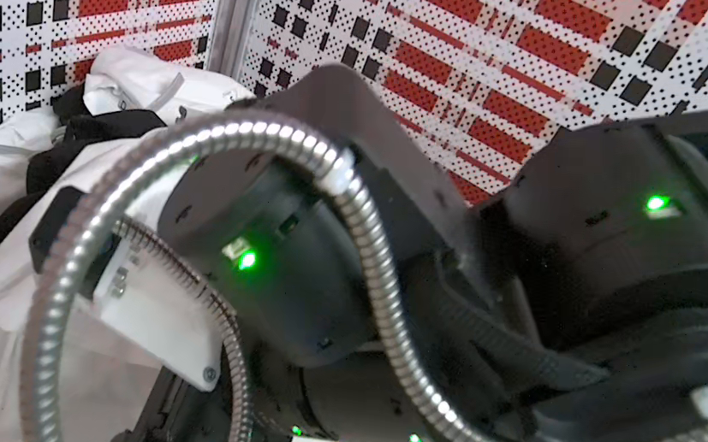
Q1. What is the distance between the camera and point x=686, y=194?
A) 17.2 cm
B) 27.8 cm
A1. A

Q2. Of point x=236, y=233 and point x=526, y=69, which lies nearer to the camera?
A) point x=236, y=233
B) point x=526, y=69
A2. A

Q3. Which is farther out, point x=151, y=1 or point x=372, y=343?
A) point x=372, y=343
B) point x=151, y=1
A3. B

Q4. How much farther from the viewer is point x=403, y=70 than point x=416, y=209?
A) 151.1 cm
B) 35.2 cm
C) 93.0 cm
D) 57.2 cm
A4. D

